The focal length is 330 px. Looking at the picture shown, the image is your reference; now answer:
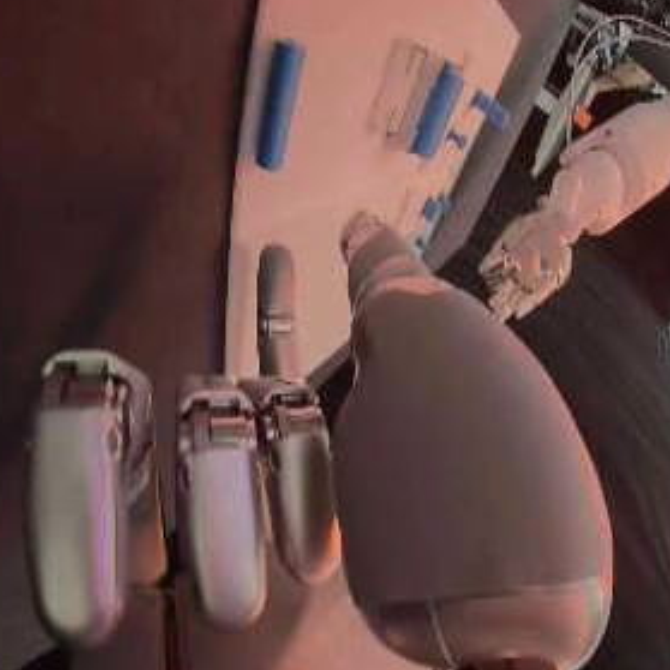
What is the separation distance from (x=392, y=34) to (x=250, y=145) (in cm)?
11.1

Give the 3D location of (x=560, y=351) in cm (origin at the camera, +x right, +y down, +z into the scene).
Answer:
(106.7, 6.0, 131.1)

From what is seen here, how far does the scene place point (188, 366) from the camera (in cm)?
21.3

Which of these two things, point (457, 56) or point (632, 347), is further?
point (632, 347)

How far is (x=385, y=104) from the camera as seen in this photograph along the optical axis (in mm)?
203

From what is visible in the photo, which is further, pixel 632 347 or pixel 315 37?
pixel 632 347

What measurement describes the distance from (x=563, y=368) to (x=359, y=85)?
151.1 centimetres

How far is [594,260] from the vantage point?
6.174 ft

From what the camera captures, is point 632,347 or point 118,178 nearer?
point 118,178

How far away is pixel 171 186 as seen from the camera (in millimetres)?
131

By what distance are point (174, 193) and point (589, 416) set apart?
163.6cm

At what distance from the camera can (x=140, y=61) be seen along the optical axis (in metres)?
0.089

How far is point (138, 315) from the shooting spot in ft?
0.509

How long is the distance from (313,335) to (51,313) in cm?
26.6

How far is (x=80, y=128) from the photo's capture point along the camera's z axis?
8.5 centimetres

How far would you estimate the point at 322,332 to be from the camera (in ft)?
1.225

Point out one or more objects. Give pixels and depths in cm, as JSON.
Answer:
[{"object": "blue bar", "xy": [279, 102], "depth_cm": 12.8}]

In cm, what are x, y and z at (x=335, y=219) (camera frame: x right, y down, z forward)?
(0.0, -7.4, 25.3)
